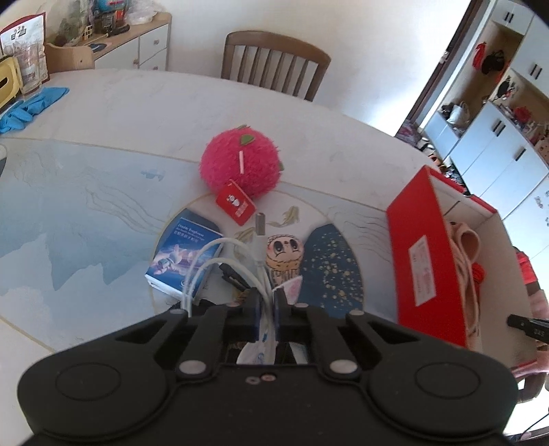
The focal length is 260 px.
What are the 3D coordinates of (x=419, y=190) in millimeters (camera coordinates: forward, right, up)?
(293, 197, 56)

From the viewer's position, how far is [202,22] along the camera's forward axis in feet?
2.678

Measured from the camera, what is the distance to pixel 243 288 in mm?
249

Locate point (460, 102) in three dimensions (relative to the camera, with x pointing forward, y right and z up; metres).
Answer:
(2.016, 2.174, 1.496)

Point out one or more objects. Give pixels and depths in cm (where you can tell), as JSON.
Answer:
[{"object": "round owl-face toy", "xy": [285, 254], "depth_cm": 25.8}, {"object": "red-and-white cardboard box", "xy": [422, 261], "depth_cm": 26.0}, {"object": "red tag", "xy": [236, 202], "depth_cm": 28.1}, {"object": "coiled white USB cable", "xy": [227, 240]}, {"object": "white printed packet", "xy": [261, 347]}, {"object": "blue booklet box", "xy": [184, 257], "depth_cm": 22.8}]

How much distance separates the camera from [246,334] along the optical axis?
96mm

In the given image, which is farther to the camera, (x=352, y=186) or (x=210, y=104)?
(x=210, y=104)

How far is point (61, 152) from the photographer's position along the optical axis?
0.291m

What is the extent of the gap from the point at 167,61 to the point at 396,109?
118.7 centimetres

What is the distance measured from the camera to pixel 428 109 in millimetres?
2315

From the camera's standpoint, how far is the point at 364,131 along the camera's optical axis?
1.703ft

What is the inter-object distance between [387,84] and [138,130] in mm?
1173

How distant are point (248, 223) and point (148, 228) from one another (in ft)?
0.386

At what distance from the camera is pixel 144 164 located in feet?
1.036

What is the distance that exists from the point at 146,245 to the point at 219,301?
100 mm

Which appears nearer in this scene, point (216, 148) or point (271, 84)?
point (216, 148)

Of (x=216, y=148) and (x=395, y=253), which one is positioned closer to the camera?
(x=216, y=148)

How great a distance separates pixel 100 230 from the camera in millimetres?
247
